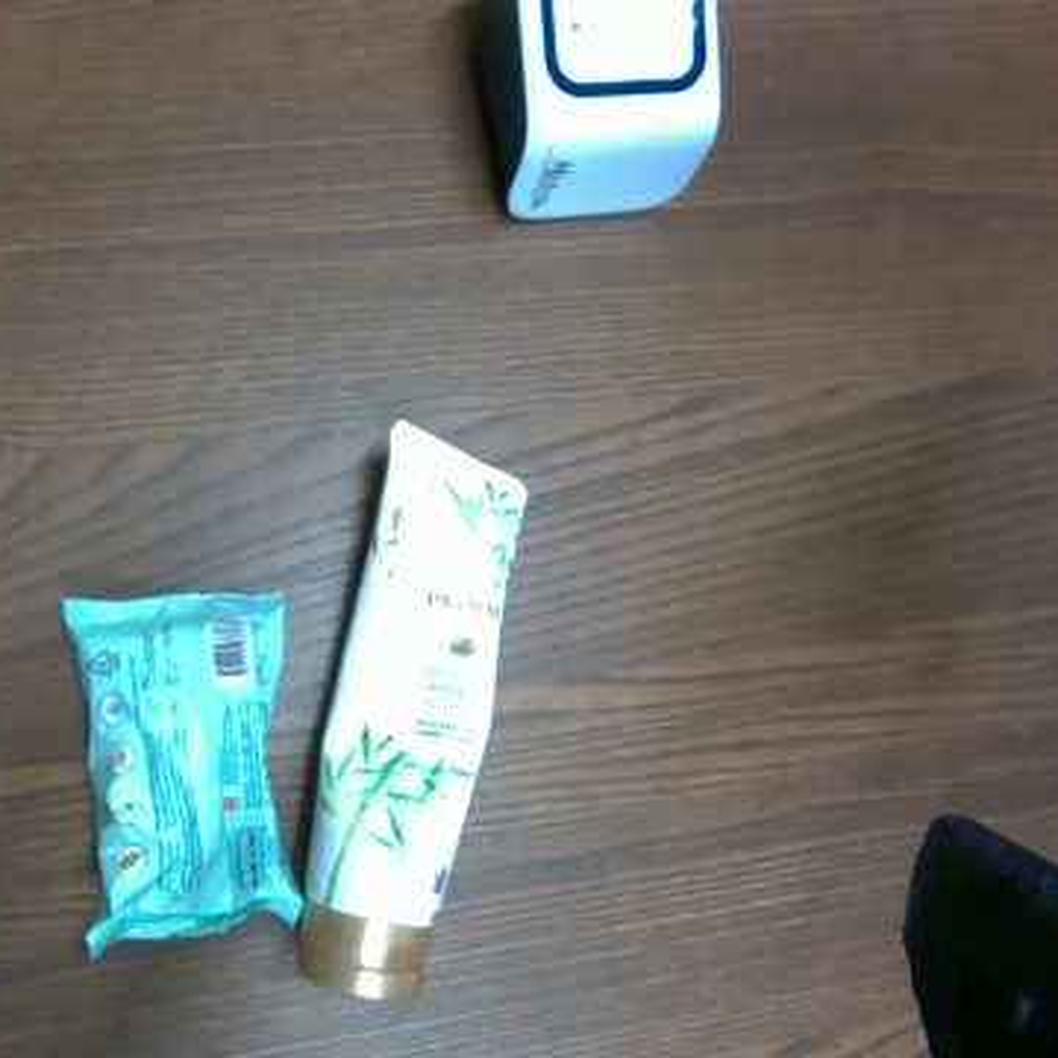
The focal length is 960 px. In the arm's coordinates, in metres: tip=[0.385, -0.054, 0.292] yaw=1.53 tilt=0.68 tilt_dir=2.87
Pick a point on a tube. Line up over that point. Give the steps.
Tube: at (409, 706)
Going straight down, the gripper lands at: (256, 768)
Offset right in the image ≈ 0.056 m
Offset up in the image ≈ 0.023 m
Image right, in the arm's axes = (cos(yaw), sin(yaw)) = (cos(1.53), sin(1.53)) = (0.041, 0.999)
Image up, in the arm's axes = (-sin(yaw), cos(yaw)) = (-0.999, 0.041)
Move = offset right · image right + offset up · image up = 0.056 · (0.041, 0.999) + 0.023 · (-0.999, 0.041) = (-0.021, 0.057) m
Goal = tip + move = (0.385, -0.054) + (-0.021, 0.057) = (0.364, 0.003) m
Distance to move = √((-0.021)² + 0.057²) = 0.061 m
Already lined up (within 0.02 m)? 0.061 ≥ 0.02, so no
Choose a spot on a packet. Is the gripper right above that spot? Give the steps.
Packet: at (183, 650)
Going straight down, the gripper lands at: (256, 768)
Offset right in the image ≈ -0.029 m
Offset up in the image ≈ 0.043 m
Image right, in the arm's axes = (cos(yaw), sin(yaw)) = (cos(1.53), sin(1.53)) = (0.041, 0.999)
Image up, in the arm's axes = (-sin(yaw), cos(yaw)) = (-0.999, 0.041)
Move = offset right · image right + offset up · image up = -0.029 · (0.041, 0.999) + 0.043 · (-0.999, 0.041) = (-0.044, -0.027) m
Goal = tip + move = (0.385, -0.054) + (-0.044, -0.027) = (0.341, -0.081) m
Distance to move = √((-0.044)² + (-0.027)²) = 0.052 m
Lined up (within 0.02 m)? 0.052 ≥ 0.02, so no
